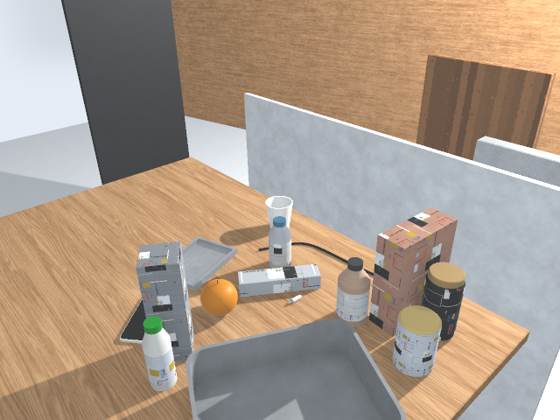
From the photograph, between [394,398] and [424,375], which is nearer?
[394,398]

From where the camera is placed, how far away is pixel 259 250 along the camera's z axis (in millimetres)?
1202

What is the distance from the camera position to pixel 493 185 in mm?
1189

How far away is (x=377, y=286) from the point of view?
0.918m

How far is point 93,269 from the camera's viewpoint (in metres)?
1.146

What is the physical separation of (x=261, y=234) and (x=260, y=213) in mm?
111

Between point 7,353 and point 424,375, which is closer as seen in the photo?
point 424,375

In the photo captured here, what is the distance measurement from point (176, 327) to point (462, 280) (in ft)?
1.732

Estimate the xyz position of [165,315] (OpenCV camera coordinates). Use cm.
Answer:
(-20.2, 18.7, 83.0)

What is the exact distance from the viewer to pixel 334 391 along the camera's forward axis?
817 mm

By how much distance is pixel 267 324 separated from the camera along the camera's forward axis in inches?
38.21

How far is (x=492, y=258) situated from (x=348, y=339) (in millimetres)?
608

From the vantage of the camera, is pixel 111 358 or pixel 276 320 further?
pixel 276 320

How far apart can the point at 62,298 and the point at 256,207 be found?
0.587 meters

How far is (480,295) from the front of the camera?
1.329 metres

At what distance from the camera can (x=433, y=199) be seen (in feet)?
4.395

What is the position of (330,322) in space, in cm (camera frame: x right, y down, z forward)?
(9.3, 20.8, 86.5)
